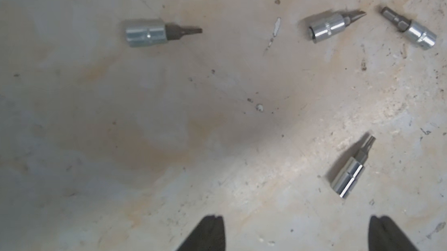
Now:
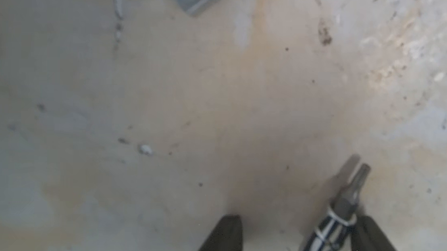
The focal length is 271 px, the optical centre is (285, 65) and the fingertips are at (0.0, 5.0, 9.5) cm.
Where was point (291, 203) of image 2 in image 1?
[328, 157]
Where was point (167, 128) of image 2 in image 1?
[276, 97]
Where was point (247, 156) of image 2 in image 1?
[312, 122]
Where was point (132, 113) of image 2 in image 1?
[261, 85]
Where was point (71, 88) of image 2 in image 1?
[234, 64]
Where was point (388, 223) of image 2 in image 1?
[377, 180]
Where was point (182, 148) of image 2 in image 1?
[280, 111]
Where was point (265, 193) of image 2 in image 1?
[316, 148]
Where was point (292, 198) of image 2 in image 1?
[329, 153]
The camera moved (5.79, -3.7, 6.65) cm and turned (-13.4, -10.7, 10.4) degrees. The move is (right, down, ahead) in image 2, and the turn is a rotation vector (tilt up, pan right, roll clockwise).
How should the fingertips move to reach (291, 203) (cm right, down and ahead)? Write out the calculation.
Same point in image 1: (328, 157)
Lens distortion: small
Without the rotation = (328, 157) rotated by (13.4, 10.7, -10.4) degrees = (389, 80)
Parallax in y = 80 - 203 = -123 px
Pixels from centre = 80 - 65 = 15 px
Depth = (focal length * move down - pixels from centre * move ahead) / parallax = (271 * (-3.7) - 15 * 6.65) / (-123) = (-1002.7 - 99.75) / (-123) = -1102.45 / (-123) = 9.0 cm
Right of the camera ≈ 0.2 cm
Down from the camera ≈ 4.3 cm
Offset = (right, down, depth) - fingertips = (0.2, 4.3, 9.0) - (0.0, 5.0, 9.5) = (0.2, -0.7, -0.5) cm
Between the fingers? yes
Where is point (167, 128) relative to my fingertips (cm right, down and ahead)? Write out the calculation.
Same point in image 1: (276, 97)
Lens distortion: small
Without the rotation = (276, 97) rotated by (13.4, 10.7, -10.4) degrees = (327, 30)
Parallax in x = 327 - 167 = 160 px
Pixels from centre = 327 - 285 = 42 px
Depth = (focal length * move right - pixels from centre * move ahead) / parallax = (271 * 5.79 - 42 * 6.65) / 160 = (1569.09 - 279.3) / 160 = 1289.79 / 160 = 8.1 cm
Right of the camera = (x - centre x) * depth / focal length = (167 - 285) * 8.1 / 271 = -3.5 cm
Down from the camera = (y - centre y) * depth / focal length = (128 - 65) * 8.1 / 271 = 1.9 cm
Offset = (right, down, depth) - fingertips = (-3.5, 1.9, 8.1) - (0.0, 5.0, 9.5) = (-3.5, -3.1, -1.4) cm
Between the fingers? no
